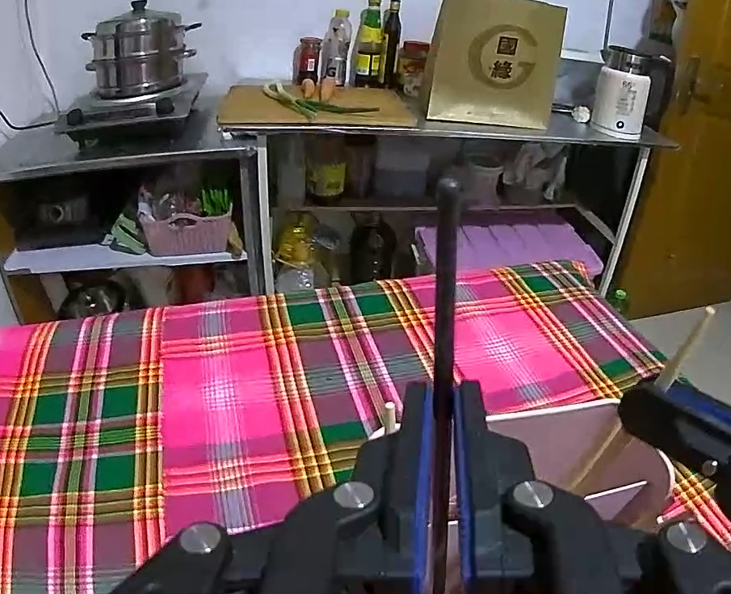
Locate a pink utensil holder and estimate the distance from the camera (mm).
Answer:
(574, 440), 252 mm

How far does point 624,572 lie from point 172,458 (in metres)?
0.370

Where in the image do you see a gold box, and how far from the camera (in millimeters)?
(493,60), 967 millimeters

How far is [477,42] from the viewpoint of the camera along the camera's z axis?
94.3 cm

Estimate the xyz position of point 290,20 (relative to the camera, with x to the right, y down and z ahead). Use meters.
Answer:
(-0.236, -0.769, 1.242)

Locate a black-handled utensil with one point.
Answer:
[447, 279]

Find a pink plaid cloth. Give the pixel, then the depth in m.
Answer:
[165,423], 0.392 m

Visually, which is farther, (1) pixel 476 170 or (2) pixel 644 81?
(1) pixel 476 170

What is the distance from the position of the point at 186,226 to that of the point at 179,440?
0.783 metres

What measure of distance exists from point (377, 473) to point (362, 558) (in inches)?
0.80

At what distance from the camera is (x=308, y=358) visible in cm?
47.0

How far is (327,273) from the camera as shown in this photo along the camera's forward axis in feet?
5.019

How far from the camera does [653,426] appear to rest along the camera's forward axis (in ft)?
0.442

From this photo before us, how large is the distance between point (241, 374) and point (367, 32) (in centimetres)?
114.4

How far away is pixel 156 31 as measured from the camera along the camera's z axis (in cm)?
94.9

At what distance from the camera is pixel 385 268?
160.1 centimetres

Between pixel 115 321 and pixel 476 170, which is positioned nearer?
pixel 115 321

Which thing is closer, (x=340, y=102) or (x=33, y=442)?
(x=33, y=442)

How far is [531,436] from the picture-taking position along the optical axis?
24.7 cm

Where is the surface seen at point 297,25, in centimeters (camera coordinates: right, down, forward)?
(-21.5, -75.7, 125.1)

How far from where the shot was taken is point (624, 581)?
0.061 meters

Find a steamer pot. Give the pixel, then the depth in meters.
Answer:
(139, 48), 0.945 meters
